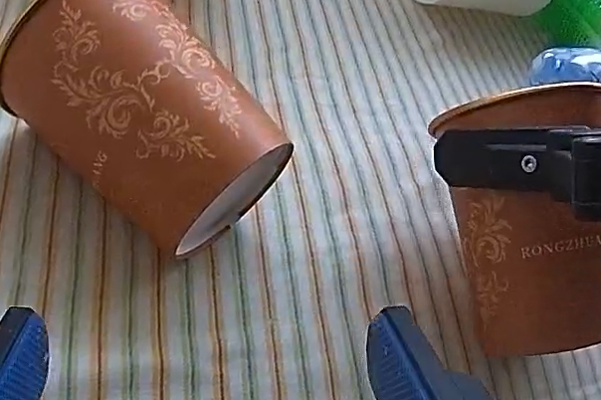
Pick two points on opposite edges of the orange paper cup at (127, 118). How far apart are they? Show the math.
Actual size ≈ 5.7 cm
Opposite edges: (75, 171), (203, 43)
Size in pixels = sqrt((203 - 75)^2 + (171 - 43)^2) = 181 px
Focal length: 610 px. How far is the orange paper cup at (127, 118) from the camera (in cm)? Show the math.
Distance from the camera = focal length * actual size / size in pixels = 610 * 5.7 / 181 = 19.2 cm
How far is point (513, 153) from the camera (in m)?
0.16
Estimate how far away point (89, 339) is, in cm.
18.1
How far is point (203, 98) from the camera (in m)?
0.18
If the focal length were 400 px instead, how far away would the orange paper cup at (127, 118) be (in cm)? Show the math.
Distance from the camera = focal length * actual size / size in pixels = 400 * 5.7 / 181 = 12.6 cm
